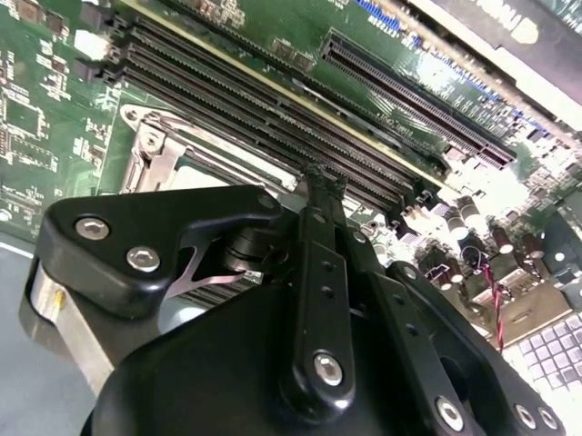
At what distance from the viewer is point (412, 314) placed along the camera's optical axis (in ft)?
0.29

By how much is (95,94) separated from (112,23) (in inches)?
1.63

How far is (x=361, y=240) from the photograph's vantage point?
126mm

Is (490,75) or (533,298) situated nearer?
(490,75)

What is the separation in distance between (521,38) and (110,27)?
0.12 meters

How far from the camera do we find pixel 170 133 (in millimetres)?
158

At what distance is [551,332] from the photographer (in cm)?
16.5

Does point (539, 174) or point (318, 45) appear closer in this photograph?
point (318, 45)

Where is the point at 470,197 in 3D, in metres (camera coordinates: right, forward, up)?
(0.086, 0.170, 0.009)

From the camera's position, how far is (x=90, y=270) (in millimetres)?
67

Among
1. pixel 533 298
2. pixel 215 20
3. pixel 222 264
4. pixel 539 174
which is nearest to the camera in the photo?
pixel 222 264

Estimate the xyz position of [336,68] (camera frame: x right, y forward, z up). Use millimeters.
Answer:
(18, 137, 56)

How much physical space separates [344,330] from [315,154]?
99 millimetres

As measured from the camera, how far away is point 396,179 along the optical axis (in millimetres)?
165

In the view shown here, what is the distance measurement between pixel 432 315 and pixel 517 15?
7.5 cm

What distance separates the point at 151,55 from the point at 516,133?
150 millimetres

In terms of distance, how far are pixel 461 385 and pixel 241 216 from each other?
0.234 ft

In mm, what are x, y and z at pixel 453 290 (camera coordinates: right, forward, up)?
(93, 203, -42)

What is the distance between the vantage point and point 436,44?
0.216 feet

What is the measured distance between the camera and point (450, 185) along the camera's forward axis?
140 millimetres

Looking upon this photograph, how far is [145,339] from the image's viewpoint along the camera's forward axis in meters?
0.07

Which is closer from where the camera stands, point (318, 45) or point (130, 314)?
point (130, 314)

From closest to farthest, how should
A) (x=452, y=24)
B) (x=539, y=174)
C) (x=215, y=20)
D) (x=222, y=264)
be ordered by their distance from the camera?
(x=452, y=24)
(x=222, y=264)
(x=215, y=20)
(x=539, y=174)
